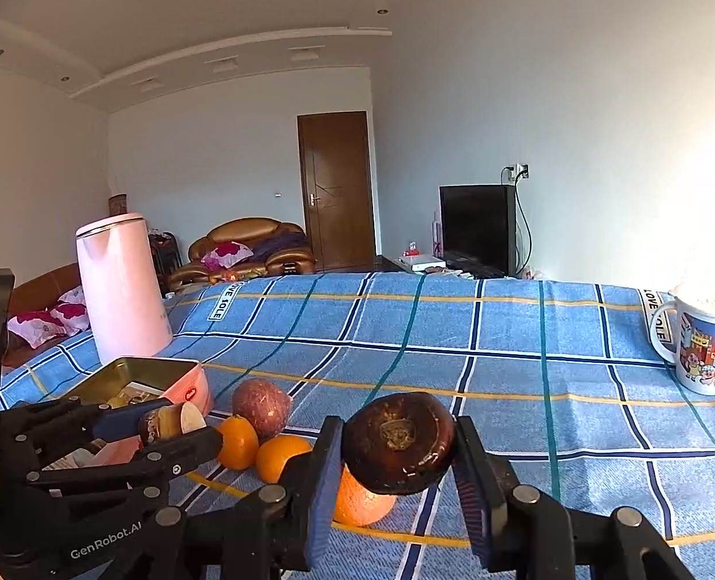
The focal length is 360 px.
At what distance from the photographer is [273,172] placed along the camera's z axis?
163.69 inches

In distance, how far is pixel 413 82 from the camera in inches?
108.06

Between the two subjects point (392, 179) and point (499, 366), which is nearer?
point (499, 366)

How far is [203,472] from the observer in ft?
0.736

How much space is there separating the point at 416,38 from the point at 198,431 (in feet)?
10.926

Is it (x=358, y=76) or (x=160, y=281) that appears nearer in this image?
(x=160, y=281)

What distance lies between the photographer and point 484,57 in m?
1.653

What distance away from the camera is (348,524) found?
0.167 metres

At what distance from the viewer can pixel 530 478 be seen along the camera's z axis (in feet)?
0.593

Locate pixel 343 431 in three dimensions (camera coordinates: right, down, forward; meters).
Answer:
(-0.005, 0.046, 0.108)

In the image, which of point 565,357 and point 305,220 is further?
point 305,220

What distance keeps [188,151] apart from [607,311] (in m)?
4.623

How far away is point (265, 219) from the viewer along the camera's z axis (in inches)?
158.30

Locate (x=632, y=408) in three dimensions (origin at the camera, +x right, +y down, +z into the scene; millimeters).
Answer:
(236, 96, 225)

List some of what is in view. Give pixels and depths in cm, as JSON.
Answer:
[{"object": "dark brown round fruit", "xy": [400, 442], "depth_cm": 9.9}]

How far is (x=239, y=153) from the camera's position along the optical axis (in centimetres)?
400.4

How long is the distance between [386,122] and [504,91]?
2333mm

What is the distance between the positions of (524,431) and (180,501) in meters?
0.260
